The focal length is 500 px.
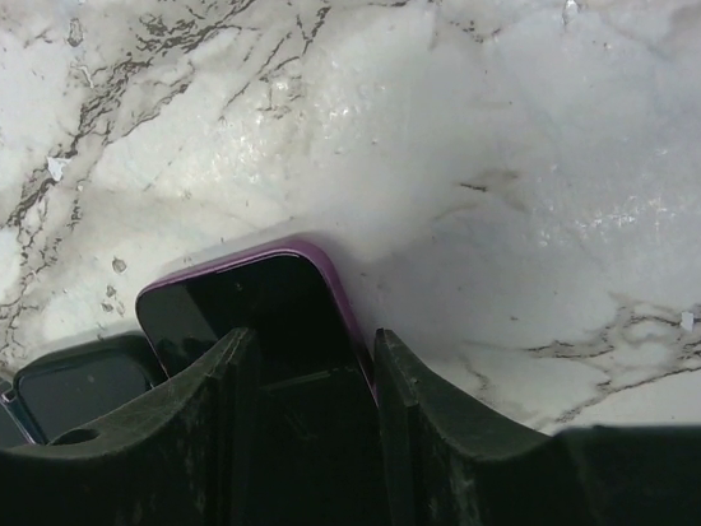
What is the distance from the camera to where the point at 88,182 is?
160mm

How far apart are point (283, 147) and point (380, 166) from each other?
28mm

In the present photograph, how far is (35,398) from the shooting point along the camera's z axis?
0.187m

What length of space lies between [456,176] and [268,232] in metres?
0.057

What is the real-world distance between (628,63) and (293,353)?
0.112 meters

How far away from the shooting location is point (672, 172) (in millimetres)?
116

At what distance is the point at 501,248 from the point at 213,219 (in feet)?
0.277

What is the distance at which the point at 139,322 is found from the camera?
0.529 ft

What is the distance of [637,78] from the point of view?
0.111 meters

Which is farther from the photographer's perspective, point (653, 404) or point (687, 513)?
point (653, 404)

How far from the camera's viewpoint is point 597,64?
0.112 meters

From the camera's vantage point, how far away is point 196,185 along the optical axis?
0.150 metres

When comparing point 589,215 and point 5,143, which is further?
point 5,143

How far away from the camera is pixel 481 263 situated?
13.5 cm

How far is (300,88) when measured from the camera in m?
0.131

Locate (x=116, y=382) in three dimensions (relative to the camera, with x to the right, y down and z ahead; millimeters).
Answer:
(-83, 42, 172)

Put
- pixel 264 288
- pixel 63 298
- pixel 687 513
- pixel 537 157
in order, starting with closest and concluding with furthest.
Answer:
pixel 687 513
pixel 537 157
pixel 264 288
pixel 63 298

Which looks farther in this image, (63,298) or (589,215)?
(63,298)

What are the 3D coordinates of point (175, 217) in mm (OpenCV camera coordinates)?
(-55, -14, 156)

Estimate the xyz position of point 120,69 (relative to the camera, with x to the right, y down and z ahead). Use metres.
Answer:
(-0.067, -0.056, 0.143)

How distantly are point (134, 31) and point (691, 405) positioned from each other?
0.182 meters

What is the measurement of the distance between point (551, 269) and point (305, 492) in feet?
0.357

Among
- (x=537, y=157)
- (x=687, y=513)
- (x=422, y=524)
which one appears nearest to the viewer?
(x=687, y=513)
